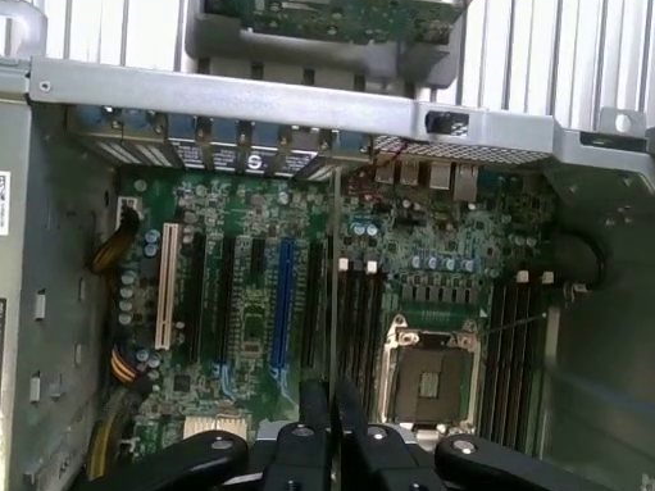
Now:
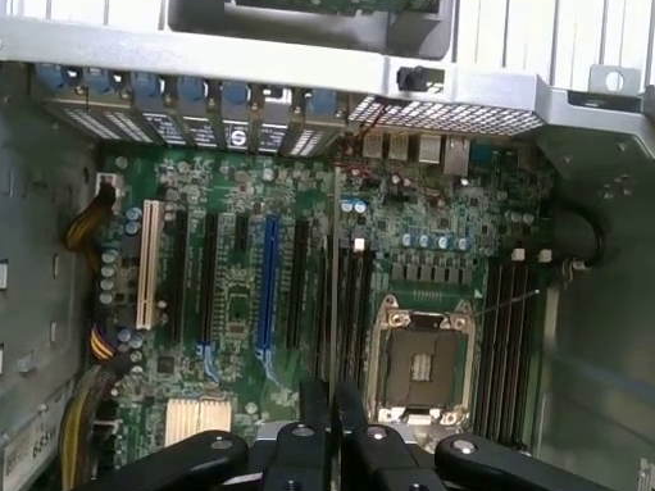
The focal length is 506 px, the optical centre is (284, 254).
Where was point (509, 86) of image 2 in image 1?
[528, 129]
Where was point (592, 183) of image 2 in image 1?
[594, 211]
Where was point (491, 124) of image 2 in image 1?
[505, 158]
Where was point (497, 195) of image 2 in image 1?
[502, 218]
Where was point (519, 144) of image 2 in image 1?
[525, 171]
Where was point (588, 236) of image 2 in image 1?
[590, 260]
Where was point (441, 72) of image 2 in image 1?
[466, 116]
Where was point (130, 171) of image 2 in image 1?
[148, 193]
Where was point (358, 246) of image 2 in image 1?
[370, 269]
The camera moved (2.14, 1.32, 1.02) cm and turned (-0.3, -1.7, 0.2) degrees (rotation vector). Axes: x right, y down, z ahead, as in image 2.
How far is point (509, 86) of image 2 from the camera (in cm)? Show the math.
Same point in image 1: (528, 129)
Lens distortion: small
Without the rotation = (528, 129) rotated by (0.3, 1.7, -0.2) degrees = (547, 123)
Parallax in x = 547 − 509 = 38 px
Pixels from centre = 547 − 284 = 263 px
Depth = (focal length × move right − pixels from centre × move ahead) ÷ parallax = (506 × 2.14 − 263 × 1.02) ÷ 38 = (1082.84 − 268.26) ÷ 38 = 814.58 ÷ 38 = 21.4 cm
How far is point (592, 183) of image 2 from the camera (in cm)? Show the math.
Same point in image 1: (594, 211)
Lens distortion: small
Without the rotation = (594, 211) rotated by (0.3, 1.7, -0.2) degrees = (615, 206)
Parallax in x = 615 − 592 = 23 px
Pixels from centre = 615 − 284 = 331 px
Depth = (focal length × move right − pixels from centre × move ahead) ÷ parallax = (506 × 2.14 − 331 × 1.02) ÷ 23 = (1082.84 − 337.62) ÷ 23 = 745.22 ÷ 23 = 32.4 cm
